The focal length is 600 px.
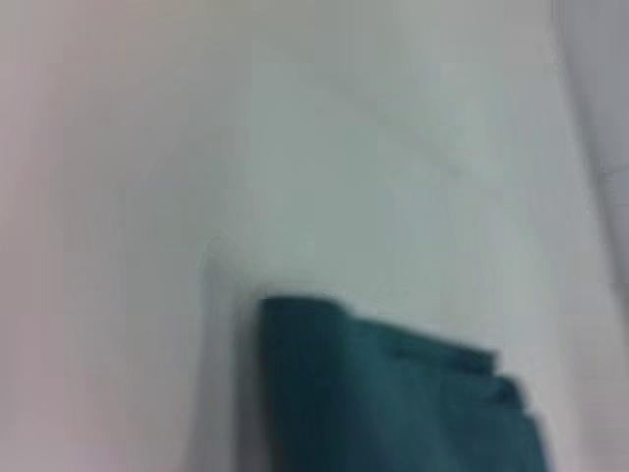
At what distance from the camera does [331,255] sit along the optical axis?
0.35m

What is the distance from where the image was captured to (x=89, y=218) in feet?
0.78

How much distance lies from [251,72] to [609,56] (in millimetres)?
875

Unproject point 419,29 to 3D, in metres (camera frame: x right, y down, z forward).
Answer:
(0.101, -0.191, 0.547)

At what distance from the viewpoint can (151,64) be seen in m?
0.29

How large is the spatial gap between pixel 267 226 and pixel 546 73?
673 millimetres

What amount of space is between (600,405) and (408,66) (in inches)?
15.15

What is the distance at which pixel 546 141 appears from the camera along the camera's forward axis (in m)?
0.75

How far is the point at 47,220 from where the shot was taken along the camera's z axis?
0.737 feet

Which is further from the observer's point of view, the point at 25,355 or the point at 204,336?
the point at 204,336

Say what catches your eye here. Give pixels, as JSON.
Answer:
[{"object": "shirt", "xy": [393, 392]}]

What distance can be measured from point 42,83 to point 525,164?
0.54 metres

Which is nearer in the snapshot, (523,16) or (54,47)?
(54,47)

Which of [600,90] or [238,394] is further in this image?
[600,90]

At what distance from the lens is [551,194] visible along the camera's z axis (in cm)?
69.9

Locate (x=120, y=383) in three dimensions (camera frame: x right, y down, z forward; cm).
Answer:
(-7.0, 5.3, 22.5)

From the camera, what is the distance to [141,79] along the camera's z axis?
28.0 centimetres

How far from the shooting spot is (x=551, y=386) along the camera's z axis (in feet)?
1.72
